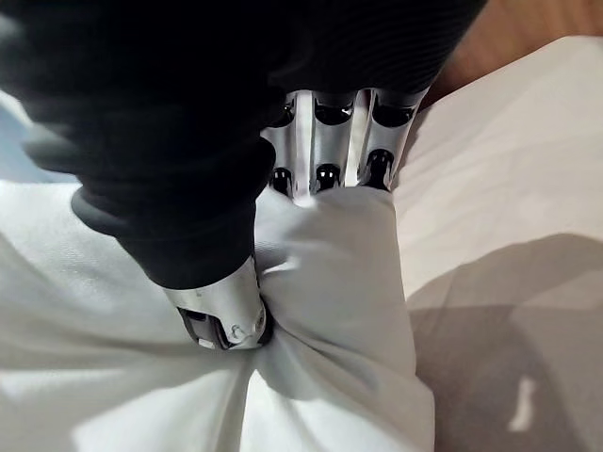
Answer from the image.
**Question:** Could you tell me how far apart the white sheet at pixel [320, 312] and the surface at [262, 305] really are, in centimeters? No need to be exact. Digits only.
**Answer:** 2

**Question:** Could you tell me how far apart the surface at [331, 296] and the surface at [67, 415] really are, in centimeters? No need to be exact. Digits only.
**Answer:** 8

**Question:** Could you tell me how far apart the surface at [379, 184] and the surface at [406, 78] really are, in centimeters? No need to be exact. Digits only.
**Answer:** 6

**Question:** Could you tell me how far apart the surface at [519, 413] and the surface at [401, 298] really are, in centimeters? No need to be exact. Digits only.
**Answer:** 13

**Question:** Would you say the white sheet at pixel [320, 312] sits under 3.9 cm away from the camera? Reply YES or NO.
**Answer:** NO

**Question:** what depth is the surface at [519, 413] at
(Unit: centimeters) No need to be exact. Digits only.
**Answer:** 16

**Question:** Can you tell how far the surface at [67, 415] is from the camera, in centimeters? No need to be exact. Digits only.
**Answer:** 8

**Question:** Quick sanity check: the surface at [401, 298] more than 20 cm out from the camera? Reply YES or NO.
**Answer:** NO

